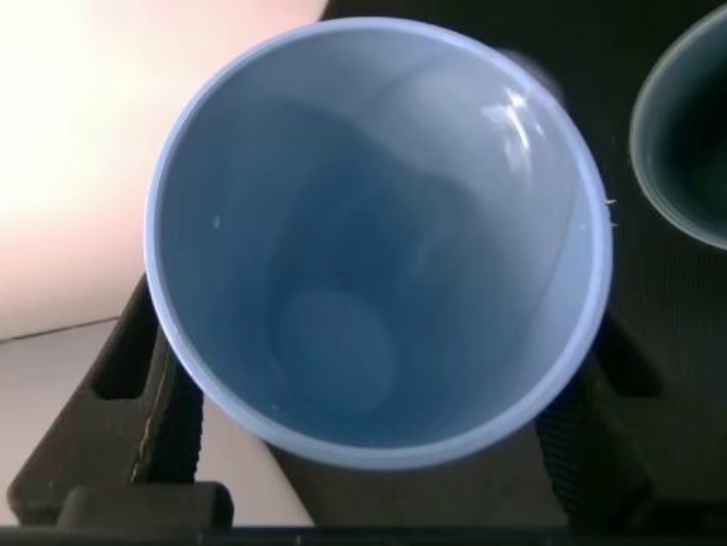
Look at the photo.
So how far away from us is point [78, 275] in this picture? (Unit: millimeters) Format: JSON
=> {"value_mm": 432}
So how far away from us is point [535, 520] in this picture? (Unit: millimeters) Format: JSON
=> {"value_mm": 311}
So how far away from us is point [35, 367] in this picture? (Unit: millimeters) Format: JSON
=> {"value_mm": 427}
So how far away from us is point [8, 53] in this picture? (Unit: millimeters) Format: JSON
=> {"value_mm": 267}
